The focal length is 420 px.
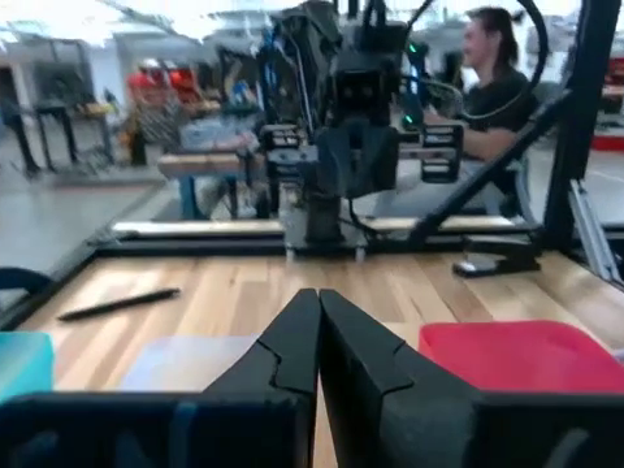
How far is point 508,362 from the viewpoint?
0.351m

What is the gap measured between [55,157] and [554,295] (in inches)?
211.05

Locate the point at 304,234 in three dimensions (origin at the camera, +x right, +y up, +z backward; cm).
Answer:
(-1.3, -0.1, -68.9)

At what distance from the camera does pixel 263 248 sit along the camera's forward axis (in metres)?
0.677

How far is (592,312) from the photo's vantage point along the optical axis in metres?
0.507

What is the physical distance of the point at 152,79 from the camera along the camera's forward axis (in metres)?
4.373

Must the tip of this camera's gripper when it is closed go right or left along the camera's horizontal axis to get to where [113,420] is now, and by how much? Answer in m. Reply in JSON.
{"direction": "left", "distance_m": 0.019}

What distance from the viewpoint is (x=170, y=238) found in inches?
28.45

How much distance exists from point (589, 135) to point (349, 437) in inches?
27.46

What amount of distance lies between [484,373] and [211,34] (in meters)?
4.526

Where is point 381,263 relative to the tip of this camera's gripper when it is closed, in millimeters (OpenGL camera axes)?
(102, -25, -540)

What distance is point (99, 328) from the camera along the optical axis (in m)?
0.468

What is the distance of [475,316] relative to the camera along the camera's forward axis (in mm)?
498

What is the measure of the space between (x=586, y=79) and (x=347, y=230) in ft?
1.289

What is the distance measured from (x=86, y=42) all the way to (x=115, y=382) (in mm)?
4926

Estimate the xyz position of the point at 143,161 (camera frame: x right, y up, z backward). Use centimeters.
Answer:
(-193.1, 82.6, -470.6)

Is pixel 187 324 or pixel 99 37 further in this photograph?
pixel 99 37

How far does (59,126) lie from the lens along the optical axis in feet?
14.987

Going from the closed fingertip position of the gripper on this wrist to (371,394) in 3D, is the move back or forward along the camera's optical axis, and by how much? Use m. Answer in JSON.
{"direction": "back", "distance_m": 0.046}

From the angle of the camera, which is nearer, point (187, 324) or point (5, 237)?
point (187, 324)

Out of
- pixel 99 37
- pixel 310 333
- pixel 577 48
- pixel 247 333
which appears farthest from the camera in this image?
pixel 99 37

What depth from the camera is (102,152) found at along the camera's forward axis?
466.1 centimetres

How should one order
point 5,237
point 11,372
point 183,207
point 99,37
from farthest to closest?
point 99,37, point 5,237, point 183,207, point 11,372

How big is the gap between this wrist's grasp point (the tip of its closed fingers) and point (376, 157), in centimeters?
31.8

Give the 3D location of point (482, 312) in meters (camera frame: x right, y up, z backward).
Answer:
(0.201, -0.093, -0.508)

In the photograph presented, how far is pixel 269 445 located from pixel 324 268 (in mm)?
595

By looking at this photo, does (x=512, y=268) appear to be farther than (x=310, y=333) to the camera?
Yes
